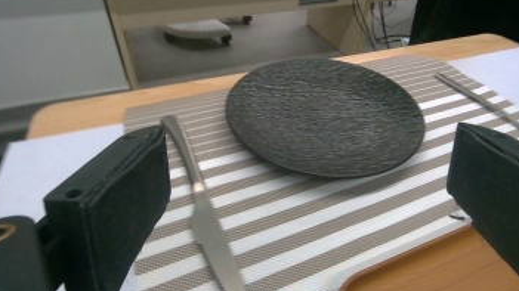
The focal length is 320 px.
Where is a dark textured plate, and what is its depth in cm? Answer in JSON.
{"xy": [324, 115], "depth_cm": 35.4}
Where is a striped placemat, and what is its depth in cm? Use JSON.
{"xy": [312, 228], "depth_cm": 24.8}
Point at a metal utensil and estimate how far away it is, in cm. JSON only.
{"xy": [209, 232], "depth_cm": 24.1}
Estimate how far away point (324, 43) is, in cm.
195.4
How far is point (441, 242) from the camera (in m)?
0.231
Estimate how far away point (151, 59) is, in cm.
170.1
